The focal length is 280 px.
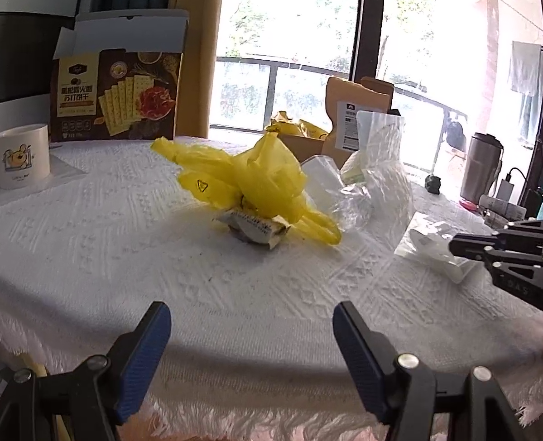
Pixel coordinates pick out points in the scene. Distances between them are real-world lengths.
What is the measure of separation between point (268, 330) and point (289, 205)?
5.26 inches

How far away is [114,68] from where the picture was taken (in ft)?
1.600

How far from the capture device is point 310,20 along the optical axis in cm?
189.2

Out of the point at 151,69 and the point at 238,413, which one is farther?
the point at 151,69

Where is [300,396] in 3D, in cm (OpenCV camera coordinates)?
(2.0, 10.7, 14.6)

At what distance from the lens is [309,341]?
161 millimetres

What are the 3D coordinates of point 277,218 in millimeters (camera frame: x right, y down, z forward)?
(6, -2, 270)

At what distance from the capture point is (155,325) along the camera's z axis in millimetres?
94

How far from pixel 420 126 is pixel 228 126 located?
1.705 metres

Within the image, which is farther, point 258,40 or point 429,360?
point 258,40

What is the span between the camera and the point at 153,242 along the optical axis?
23.0 cm

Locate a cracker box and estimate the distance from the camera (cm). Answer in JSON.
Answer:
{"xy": [117, 93], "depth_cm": 52.0}

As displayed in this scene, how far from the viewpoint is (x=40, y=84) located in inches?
19.57

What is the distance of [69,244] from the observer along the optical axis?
0.660ft

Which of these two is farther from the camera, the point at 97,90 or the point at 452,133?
the point at 452,133

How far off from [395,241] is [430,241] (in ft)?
0.146

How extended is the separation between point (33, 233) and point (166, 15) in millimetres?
624

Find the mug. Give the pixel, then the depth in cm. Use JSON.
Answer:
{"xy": [21, 157], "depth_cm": 26.6}

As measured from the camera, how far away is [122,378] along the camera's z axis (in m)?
0.062
